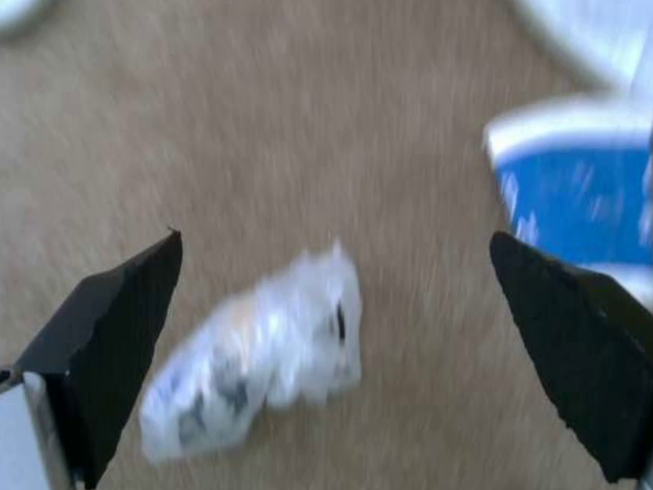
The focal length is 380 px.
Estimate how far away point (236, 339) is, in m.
0.239
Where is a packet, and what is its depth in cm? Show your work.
Pixel: (260, 366)
Edge pixels: (139, 422), (361, 302)
Size in the image = sqrt((361 - 139)^2 + (422 - 302)^2) = 252 px
True size: about 15.8 cm
Depth = focal length * true size / size in the image = 380 * 15.8 / 252 = 23.8 cm
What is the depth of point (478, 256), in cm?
29.2
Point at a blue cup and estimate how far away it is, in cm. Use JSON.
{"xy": [582, 202], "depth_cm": 27.2}
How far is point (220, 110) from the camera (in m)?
0.357
